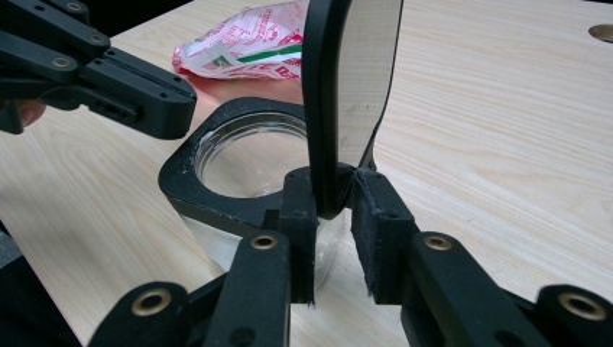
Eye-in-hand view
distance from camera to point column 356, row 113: 91mm
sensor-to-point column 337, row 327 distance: 166mm
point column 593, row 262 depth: 178mm
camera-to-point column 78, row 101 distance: 124mm
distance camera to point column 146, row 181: 253mm
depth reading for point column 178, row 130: 134mm
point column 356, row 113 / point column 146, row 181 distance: 218mm
